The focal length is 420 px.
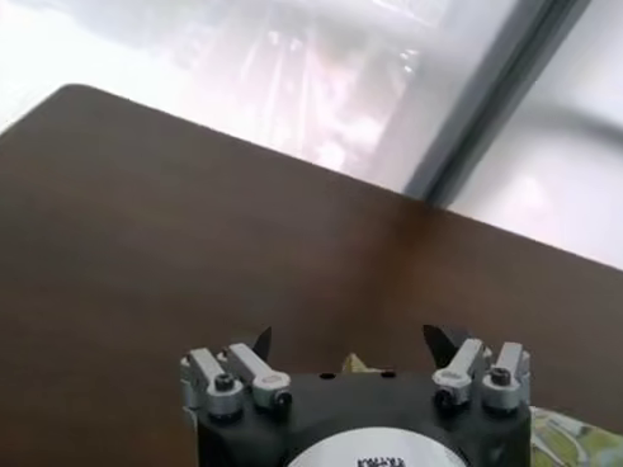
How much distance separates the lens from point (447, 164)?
2.361 feet

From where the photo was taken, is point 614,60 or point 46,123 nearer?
point 46,123

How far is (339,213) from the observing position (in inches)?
19.17

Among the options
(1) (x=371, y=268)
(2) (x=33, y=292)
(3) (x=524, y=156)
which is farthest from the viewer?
(3) (x=524, y=156)

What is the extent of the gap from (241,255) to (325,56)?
0.37 m

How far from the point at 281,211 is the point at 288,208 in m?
0.01

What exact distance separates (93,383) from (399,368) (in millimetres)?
236

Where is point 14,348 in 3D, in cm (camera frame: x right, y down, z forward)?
(-18.9, 7.3, 27.5)

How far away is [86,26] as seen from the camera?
1.943 feet

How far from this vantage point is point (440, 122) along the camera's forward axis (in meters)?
0.68

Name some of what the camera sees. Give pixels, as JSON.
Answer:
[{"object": "shirt", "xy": [618, 447]}]

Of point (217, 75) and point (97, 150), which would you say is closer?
point (97, 150)

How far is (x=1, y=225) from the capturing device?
333 millimetres

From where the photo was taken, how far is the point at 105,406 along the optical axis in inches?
10.57

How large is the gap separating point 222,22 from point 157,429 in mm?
528

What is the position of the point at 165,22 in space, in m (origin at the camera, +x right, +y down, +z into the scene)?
(-0.202, -0.293, 0.589)

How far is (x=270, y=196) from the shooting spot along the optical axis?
46.8 centimetres

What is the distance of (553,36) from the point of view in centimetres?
58.2
